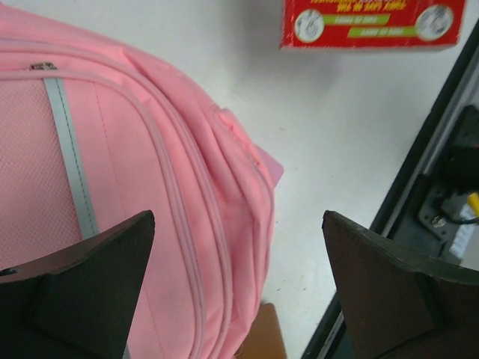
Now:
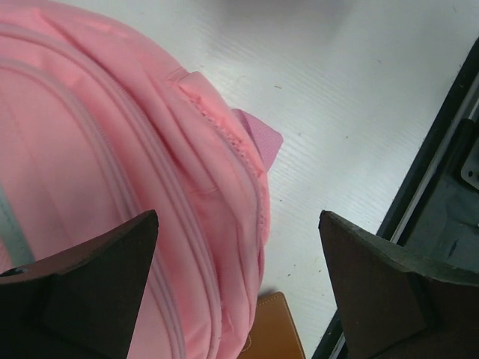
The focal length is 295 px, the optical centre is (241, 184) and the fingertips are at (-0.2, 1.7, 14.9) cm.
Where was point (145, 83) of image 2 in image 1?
[195, 109]
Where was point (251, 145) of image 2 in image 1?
[265, 168]
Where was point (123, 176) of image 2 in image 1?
[176, 180]
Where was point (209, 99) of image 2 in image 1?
[238, 128]
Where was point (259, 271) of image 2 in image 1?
[265, 268]
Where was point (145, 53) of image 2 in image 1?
[195, 88]
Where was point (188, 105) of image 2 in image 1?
[225, 129]
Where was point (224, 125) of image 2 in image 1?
[248, 149]
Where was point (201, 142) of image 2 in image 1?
[233, 158]
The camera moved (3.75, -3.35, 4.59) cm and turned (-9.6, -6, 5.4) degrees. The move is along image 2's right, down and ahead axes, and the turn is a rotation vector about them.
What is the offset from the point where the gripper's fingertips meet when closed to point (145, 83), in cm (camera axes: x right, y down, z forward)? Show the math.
In image 1: (195, 109)
Lens distortion: small
Without the rotation = (195, 109) rotated by (9.6, 6, -5.4) degrees = (215, 58)
Parallax in x = 215 - 145 = 70 px
Pixels from centre = 215 - 241 = -26 px
Depth = (focal length · move right - pixels from centre · move ahead) / parallax = (295 · 3.75 - (-26) · 4.59) / 70 = (1106.25 - (-119.34)) / 70 = 1225.59 / 70 = 17.5 cm
Right of the camera = (x - centre x) · depth / focal length = (145 - 241) · 17.5 / 295 = -5.7 cm
Down from the camera = (y - centre y) · depth / focal length = (83 - 184) · 17.5 / 295 = -6.0 cm
Offset = (right, down, depth) - fingertips = (-5.7, -6.0, 17.5) - (-0.2, 1.7, 14.9) = (-5.5, -7.7, 2.6) cm
If I closed now, would that point be between the fingertips? no
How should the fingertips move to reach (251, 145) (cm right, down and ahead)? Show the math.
In image 1: (265, 168)
Lens distortion: small
Without the rotation = (265, 168) rotated by (9.6, 6, -5.4) degrees = (293, 113)
Parallax in x = 293 - 251 = 42 px
Pixels from centre = 293 - 241 = 52 px
Depth = (focal length · move right - pixels from centre · move ahead) / parallax = (295 · 3.75 - 52 · 4.59) / 42 = (1106.25 - 238.68) / 42 = 867.57 / 42 = 20.7 cm
Right of the camera = (x - centre x) · depth / focal length = (251 - 241) · 20.7 / 295 = 0.7 cm
Down from the camera = (y - centre y) · depth / focal length = (145 - 184) · 20.7 / 295 = -2.7 cm
Offset = (right, down, depth) - fingertips = (0.7, -2.7, 20.7) - (-0.2, 1.7, 14.9) = (0.9, -4.4, 5.8) cm
If I closed now, would that point be between the fingertips? no
